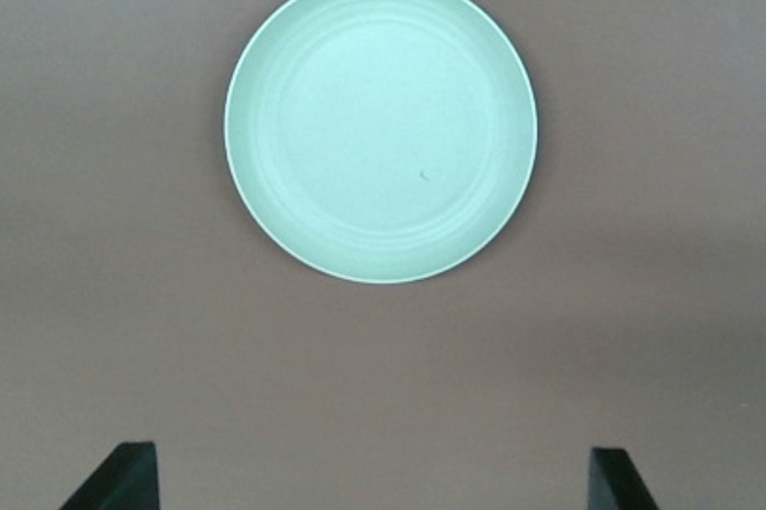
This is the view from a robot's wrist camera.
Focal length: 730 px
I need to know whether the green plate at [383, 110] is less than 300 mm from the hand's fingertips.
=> No
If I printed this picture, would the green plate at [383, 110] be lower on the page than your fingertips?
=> No
